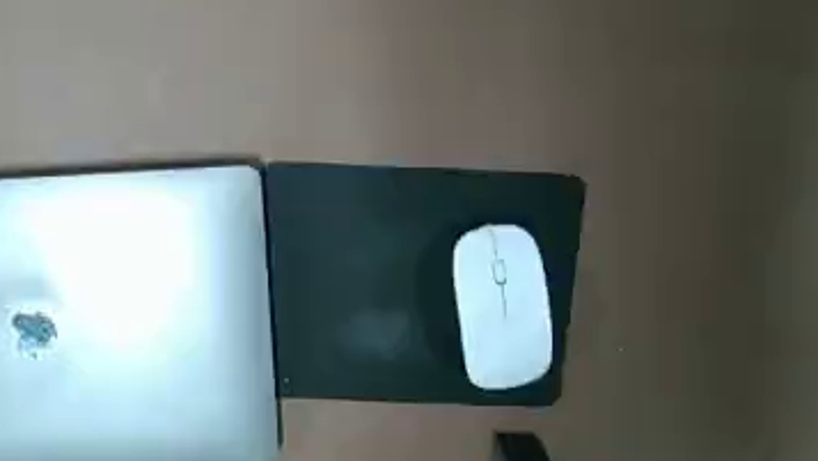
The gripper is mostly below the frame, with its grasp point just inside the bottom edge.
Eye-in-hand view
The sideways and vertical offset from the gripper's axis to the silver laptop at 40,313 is 15.5cm left and 10.6cm down.
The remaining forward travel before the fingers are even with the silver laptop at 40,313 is 40.9cm.
